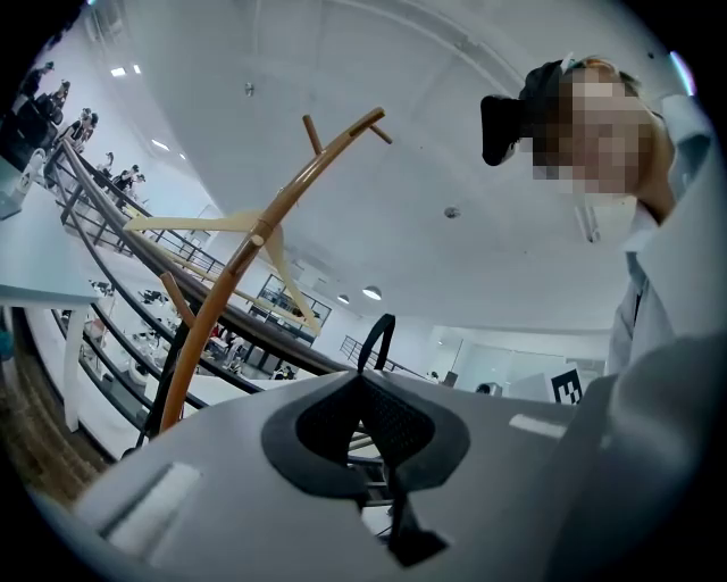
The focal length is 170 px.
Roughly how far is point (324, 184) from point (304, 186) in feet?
11.255

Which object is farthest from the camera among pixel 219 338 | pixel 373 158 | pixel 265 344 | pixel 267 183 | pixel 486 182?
pixel 219 338

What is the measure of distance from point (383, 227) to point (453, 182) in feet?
5.499

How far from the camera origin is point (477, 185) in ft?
6.025

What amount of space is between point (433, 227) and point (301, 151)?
2678mm

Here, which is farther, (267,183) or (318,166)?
(267,183)

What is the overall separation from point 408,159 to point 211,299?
2712mm

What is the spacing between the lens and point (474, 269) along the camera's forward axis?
10.076 feet

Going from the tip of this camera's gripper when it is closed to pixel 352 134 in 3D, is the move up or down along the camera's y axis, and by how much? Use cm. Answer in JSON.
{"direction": "up", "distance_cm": 40.9}

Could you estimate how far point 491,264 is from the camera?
9.026 feet

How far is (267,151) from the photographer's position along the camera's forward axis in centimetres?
252.1

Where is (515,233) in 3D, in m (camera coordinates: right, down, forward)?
(2.368, -0.826, 2.036)

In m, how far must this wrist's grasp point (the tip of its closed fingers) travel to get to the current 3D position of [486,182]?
2.707

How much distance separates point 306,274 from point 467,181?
217.69 inches

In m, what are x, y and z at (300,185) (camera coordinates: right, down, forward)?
(-0.108, -0.185, 0.276)

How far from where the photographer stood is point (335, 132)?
2005 mm

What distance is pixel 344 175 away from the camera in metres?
2.729

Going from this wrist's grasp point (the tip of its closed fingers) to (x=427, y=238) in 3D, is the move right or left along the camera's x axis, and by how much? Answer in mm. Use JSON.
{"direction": "right", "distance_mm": 1281}

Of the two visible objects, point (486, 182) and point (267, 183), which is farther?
point (267, 183)

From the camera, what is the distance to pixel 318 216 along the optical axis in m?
4.008

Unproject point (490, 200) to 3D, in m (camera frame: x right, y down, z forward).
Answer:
(1.803, -1.208, 1.899)

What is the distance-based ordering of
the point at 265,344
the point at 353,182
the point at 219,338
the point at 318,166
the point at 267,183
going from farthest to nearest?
the point at 219,338 → the point at 267,183 → the point at 353,182 → the point at 265,344 → the point at 318,166

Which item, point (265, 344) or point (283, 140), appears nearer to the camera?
point (265, 344)

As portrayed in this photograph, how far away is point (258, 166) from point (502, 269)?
5.223 m

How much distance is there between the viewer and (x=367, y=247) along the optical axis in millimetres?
4174

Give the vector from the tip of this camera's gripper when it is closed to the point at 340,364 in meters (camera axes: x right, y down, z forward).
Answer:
(-0.082, 0.233, 0.497)

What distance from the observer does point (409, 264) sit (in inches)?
154.47
